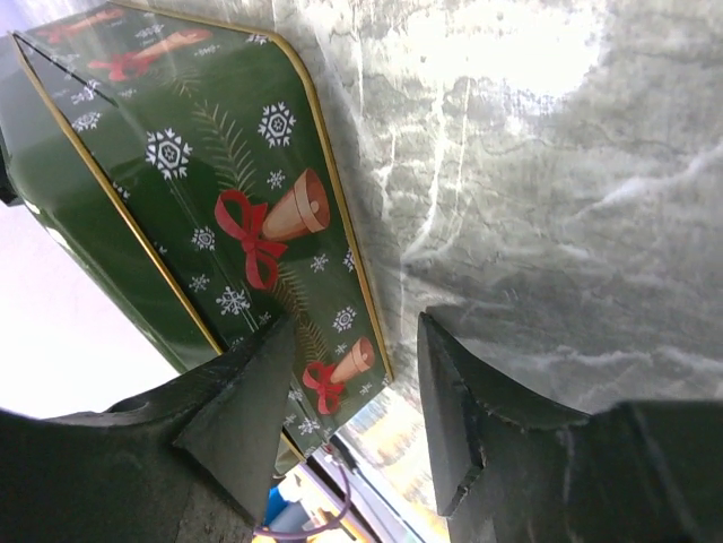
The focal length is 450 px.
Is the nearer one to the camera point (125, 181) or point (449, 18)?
point (449, 18)

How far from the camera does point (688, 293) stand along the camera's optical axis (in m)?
0.068

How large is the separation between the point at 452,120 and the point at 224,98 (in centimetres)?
5.6

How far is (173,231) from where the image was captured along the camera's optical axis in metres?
0.107

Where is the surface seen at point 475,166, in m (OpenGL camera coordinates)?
(0.021, 0.020, -0.088)

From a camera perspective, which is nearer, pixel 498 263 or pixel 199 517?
pixel 199 517

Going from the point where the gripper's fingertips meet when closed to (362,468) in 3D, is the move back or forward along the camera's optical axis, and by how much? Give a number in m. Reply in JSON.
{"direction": "forward", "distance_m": 0.415}

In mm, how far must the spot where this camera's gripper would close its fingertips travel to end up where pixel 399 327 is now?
27

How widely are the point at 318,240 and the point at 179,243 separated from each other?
1.62 inches

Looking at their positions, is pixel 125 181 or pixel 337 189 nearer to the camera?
pixel 125 181

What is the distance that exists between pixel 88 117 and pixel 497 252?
3.83 inches

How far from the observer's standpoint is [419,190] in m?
0.107

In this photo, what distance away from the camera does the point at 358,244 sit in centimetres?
15.3

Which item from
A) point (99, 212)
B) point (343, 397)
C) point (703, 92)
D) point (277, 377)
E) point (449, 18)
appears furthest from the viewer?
point (343, 397)

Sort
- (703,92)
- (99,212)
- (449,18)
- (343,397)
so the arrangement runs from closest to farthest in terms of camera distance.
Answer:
1. (703,92)
2. (449,18)
3. (99,212)
4. (343,397)

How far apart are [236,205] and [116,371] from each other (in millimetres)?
735

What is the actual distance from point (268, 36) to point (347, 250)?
0.216 ft

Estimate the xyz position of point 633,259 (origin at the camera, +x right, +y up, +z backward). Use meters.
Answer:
(0.043, 0.002, -0.072)

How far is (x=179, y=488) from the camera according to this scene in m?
0.063

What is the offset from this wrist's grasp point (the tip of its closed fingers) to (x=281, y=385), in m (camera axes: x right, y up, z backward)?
(-0.020, -0.015, 0.022)

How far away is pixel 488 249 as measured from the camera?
100 millimetres

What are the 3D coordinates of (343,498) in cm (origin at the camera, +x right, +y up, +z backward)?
(-4.5, -39.4, -76.1)

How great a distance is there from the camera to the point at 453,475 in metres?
0.082

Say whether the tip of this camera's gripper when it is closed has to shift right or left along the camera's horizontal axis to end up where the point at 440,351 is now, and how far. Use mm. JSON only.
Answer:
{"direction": "right", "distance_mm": 22}

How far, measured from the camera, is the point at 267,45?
11.1 centimetres

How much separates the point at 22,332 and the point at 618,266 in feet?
2.486

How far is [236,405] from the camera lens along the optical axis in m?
0.087
